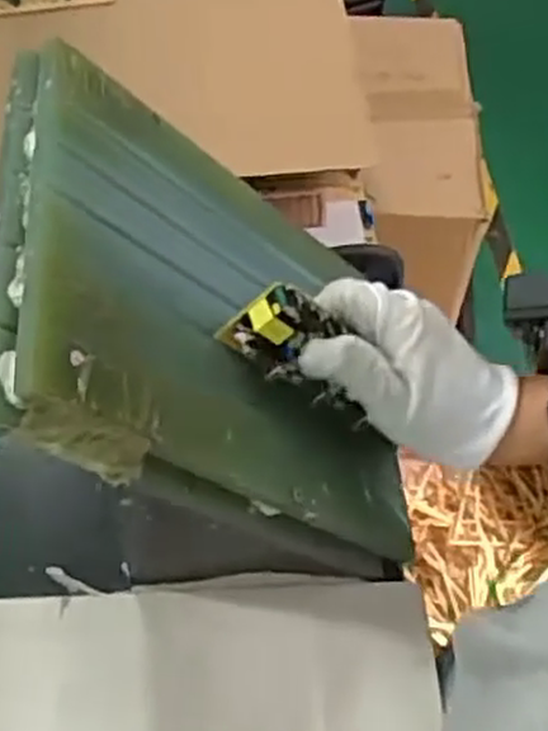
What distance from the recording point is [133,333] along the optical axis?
0.339 meters

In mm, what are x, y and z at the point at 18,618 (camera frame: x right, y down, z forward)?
(-129, 127, 442)

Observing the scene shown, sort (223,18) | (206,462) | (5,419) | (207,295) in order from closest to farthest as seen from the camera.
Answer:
(5,419) → (206,462) → (207,295) → (223,18)

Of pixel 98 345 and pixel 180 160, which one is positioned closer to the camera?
pixel 98 345

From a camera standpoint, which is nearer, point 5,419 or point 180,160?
point 5,419

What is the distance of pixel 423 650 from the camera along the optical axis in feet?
1.452

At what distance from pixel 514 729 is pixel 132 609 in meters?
0.193

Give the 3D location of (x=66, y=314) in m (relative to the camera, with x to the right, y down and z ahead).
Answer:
(-0.075, -0.019, 0.314)

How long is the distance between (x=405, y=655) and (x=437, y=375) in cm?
14.0

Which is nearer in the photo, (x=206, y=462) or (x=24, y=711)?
(x=206, y=462)

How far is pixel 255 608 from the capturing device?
0.449 metres

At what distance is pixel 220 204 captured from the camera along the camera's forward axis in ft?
1.440

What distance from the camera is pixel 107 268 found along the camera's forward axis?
0.347 meters

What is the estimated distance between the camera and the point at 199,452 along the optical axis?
0.350 meters

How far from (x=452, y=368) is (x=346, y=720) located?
0.565ft

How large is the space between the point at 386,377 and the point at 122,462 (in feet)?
0.440

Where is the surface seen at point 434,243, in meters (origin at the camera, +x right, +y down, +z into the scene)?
(0.167, -0.131, 0.958)

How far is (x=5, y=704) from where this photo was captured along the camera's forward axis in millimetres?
428

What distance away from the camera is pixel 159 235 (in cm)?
38.6

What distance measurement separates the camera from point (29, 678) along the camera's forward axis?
17.02 inches

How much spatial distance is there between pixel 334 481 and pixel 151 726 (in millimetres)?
145

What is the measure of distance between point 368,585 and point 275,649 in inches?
2.21

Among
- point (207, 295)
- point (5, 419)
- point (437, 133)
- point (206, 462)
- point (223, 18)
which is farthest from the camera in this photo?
point (437, 133)
